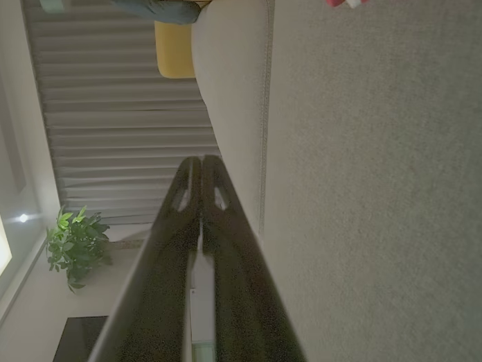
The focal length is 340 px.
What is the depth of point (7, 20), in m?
3.502
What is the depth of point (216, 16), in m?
1.157
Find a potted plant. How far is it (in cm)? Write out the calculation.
Pixel: (76, 244)
Endpoints: (76, 212), (79, 288)
Size in pixels = √((79 − 76)² + (288 − 212)²) = 76 px
Real size ≈ 79.3 cm
Distance from the camera = focal length × real size ÷ size in pixels = 340 × 79.3 ÷ 76 = 354.8 cm
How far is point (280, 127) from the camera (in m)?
0.367
